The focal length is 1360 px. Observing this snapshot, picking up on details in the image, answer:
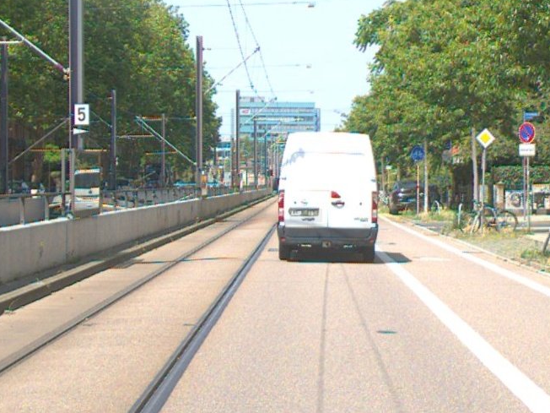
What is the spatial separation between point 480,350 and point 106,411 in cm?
482

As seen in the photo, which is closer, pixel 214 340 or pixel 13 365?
pixel 13 365

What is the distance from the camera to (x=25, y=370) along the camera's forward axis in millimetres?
11502

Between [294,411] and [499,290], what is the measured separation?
37.2 ft

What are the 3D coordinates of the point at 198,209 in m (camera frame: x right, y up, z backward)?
(-2.92, -0.11, -52.37)

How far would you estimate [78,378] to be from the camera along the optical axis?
1082cm

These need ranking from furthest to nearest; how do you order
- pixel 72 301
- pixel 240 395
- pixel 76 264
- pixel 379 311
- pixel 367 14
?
pixel 367 14
pixel 76 264
pixel 72 301
pixel 379 311
pixel 240 395

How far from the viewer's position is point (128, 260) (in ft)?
90.1

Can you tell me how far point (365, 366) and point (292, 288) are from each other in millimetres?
8805

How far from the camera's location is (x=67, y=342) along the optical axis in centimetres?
1356

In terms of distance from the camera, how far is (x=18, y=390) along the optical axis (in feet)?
33.6

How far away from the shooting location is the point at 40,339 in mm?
13776

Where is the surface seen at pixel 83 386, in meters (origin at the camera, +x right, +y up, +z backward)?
(-1.47, -1.32, -10.57)

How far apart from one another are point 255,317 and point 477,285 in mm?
6156

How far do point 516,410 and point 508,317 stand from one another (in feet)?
22.1

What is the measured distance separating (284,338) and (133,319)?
2.51 metres

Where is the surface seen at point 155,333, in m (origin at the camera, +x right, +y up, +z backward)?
(-1.23, -1.25, -14.18)

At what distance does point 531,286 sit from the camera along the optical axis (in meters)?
21.1

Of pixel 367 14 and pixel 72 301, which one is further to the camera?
pixel 367 14

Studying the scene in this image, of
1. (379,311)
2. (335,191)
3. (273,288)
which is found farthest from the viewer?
(335,191)

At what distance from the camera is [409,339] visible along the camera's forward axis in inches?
542

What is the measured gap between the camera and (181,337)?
543 inches

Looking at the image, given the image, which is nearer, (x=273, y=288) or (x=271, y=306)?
(x=271, y=306)
